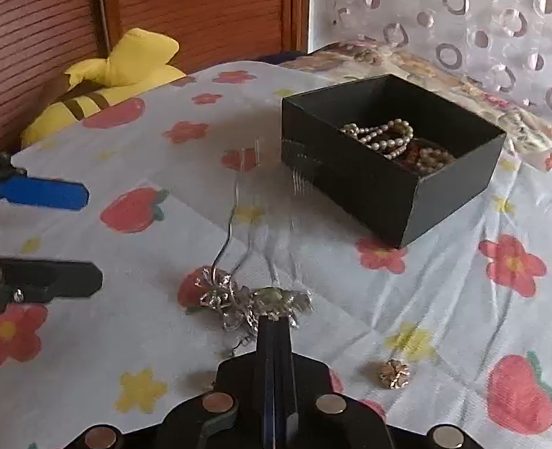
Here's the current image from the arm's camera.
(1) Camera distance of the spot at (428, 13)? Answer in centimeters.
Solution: 168.6 cm
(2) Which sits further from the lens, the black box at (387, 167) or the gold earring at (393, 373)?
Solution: the black box
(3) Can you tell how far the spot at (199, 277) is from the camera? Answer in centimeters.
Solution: 21.5 cm
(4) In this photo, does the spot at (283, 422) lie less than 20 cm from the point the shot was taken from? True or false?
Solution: true
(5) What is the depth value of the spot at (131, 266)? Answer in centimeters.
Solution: 22.1 cm
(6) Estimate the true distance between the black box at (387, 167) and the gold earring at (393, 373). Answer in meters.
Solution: 0.112 m
